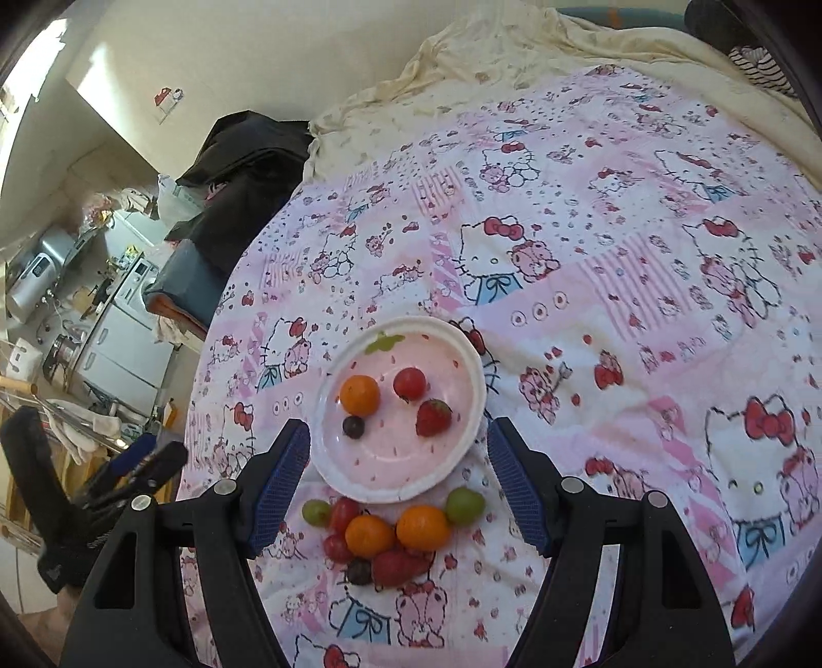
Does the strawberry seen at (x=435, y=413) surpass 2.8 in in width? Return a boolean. False
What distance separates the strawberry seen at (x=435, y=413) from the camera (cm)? 27.4
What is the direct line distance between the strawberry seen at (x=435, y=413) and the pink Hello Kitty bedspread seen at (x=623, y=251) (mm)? 242
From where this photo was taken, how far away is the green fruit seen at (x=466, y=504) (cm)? 21.0
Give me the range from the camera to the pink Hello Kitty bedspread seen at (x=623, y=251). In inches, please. 9.5
